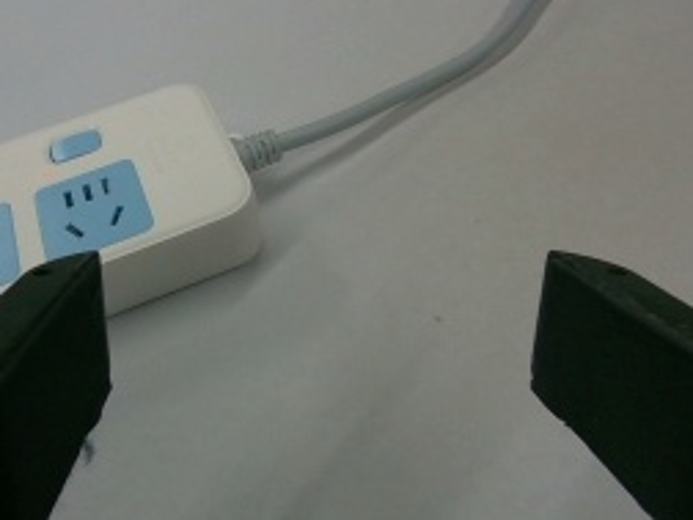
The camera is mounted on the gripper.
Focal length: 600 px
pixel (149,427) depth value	6.7 inches
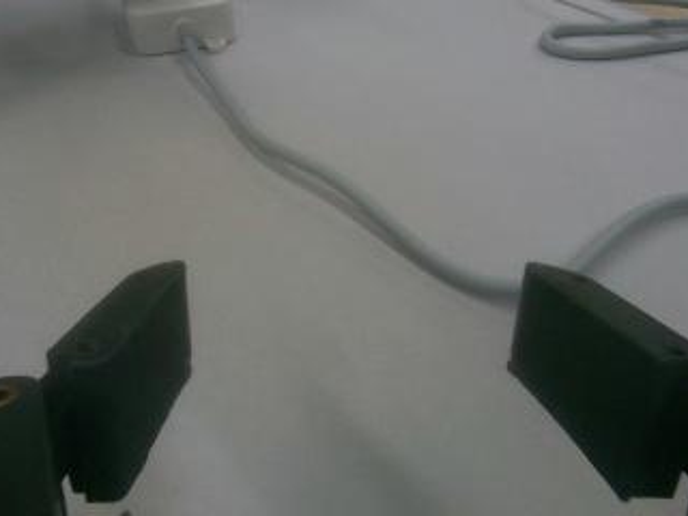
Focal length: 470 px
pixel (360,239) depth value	8.2 inches
